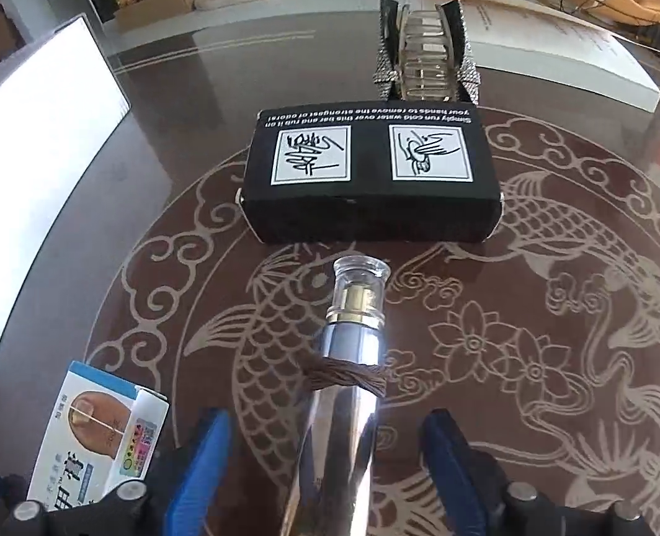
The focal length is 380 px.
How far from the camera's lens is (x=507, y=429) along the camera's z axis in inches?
4.62

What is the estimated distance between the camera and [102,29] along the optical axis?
8.040 feet

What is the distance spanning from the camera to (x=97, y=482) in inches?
3.88

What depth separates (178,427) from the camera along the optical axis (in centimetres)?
13.1

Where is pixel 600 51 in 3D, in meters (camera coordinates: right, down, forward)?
(0.230, -0.196, 0.228)

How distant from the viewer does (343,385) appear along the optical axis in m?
0.115

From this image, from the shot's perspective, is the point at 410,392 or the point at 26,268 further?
the point at 26,268

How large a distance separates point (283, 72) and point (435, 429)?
0.264 meters

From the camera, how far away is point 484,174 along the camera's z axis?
13.8cm

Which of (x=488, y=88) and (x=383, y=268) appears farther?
(x=488, y=88)

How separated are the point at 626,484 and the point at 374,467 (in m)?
0.103

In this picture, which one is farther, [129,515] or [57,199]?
[57,199]

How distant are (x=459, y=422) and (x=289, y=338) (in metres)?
0.072

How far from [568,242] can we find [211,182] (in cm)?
18.8

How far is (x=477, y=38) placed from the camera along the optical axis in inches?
9.20

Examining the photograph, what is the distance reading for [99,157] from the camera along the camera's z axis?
0.245 m

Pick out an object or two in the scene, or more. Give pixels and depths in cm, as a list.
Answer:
- black box [370,170]: 14.2 cm
- gold tube [330,481]: 10.3 cm
- white slab [566,46]: 22.6 cm
- sparkly hair clip [429,53]: 17.5 cm

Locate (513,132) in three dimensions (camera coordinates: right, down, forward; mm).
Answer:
(109, -84, 202)
